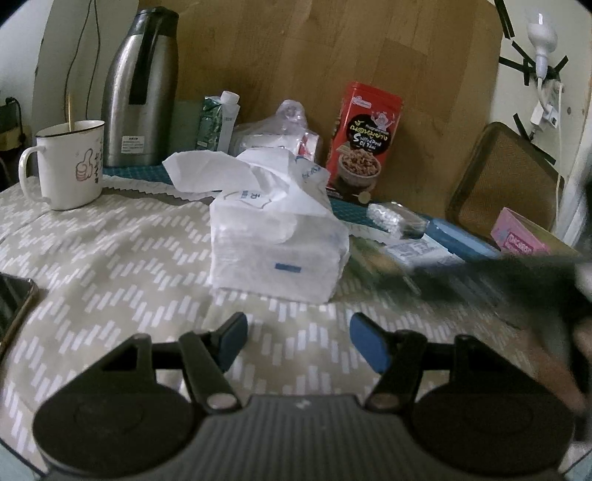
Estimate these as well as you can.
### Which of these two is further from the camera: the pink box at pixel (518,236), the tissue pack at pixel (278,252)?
pink box

